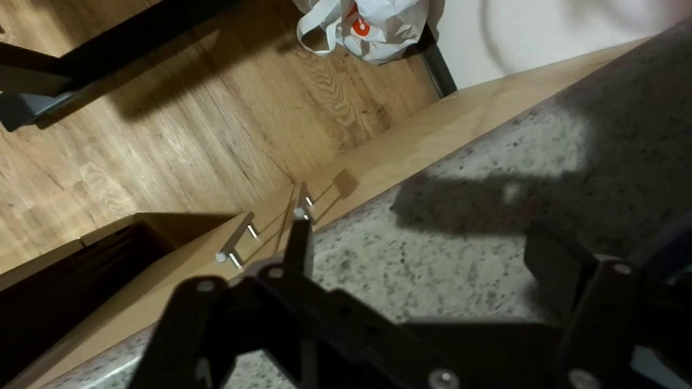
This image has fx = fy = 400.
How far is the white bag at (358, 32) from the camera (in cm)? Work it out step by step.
Physical span ≈ 25.6 cm
Opposite edges: (297, 32), (421, 32)
Apparent span = 421 − 297 = 124 px
Depth = focal length × physical span ÷ apparent span = 400 × 25.6 ÷ 124 = 82.6 cm
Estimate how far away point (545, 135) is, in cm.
24.1
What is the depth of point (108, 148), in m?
1.026
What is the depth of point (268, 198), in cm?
108.8
